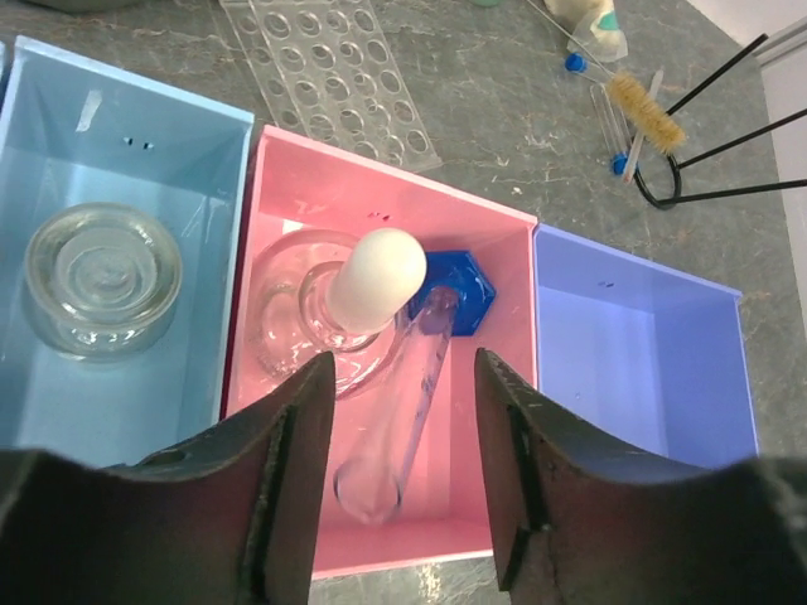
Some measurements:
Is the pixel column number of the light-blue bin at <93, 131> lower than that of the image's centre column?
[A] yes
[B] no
[A]
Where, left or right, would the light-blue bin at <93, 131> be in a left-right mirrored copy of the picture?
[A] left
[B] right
[B]
